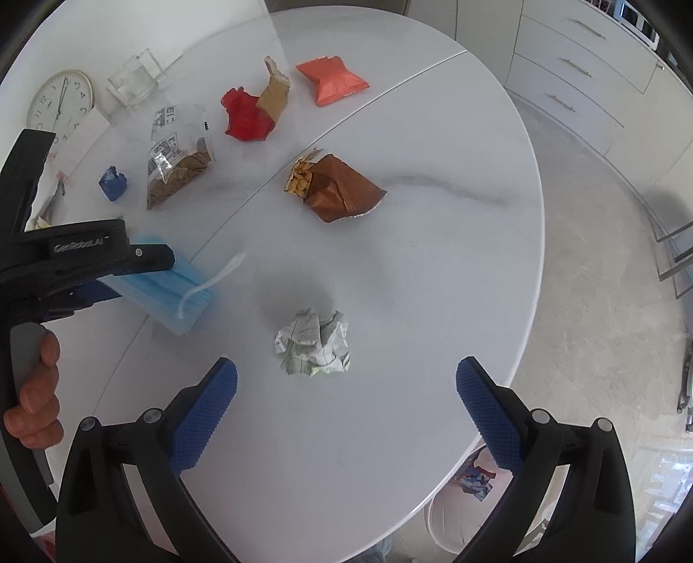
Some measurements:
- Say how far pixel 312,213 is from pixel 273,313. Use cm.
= 7.5
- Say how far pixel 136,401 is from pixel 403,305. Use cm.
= 23.3
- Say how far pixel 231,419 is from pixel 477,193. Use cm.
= 23.2
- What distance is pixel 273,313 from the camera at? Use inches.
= 6.5
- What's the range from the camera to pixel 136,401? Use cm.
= 16.0
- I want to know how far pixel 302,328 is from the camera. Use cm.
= 13.4
